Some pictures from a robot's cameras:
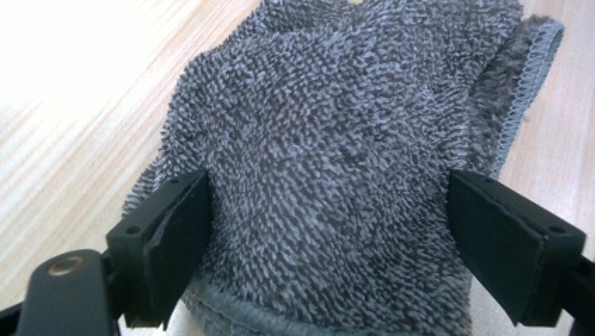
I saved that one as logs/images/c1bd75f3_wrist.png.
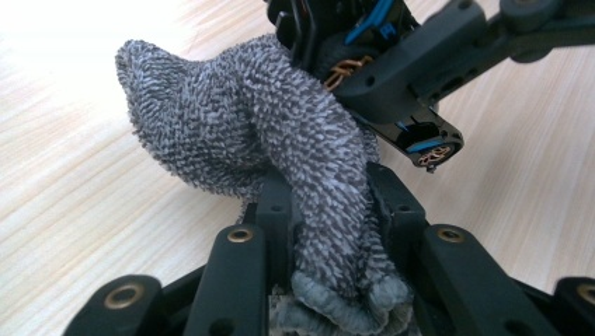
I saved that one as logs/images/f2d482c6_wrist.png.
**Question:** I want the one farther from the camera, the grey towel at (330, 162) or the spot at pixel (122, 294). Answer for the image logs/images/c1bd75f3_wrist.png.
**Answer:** The grey towel at (330, 162).

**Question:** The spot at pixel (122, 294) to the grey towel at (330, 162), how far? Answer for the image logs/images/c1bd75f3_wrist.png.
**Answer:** 5.8 centimeters.

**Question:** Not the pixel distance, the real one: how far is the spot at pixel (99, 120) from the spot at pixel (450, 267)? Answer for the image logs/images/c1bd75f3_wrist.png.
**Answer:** 14.3 centimeters.

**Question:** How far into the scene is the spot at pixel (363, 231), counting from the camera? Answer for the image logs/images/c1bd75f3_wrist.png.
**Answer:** 8.2 centimeters.

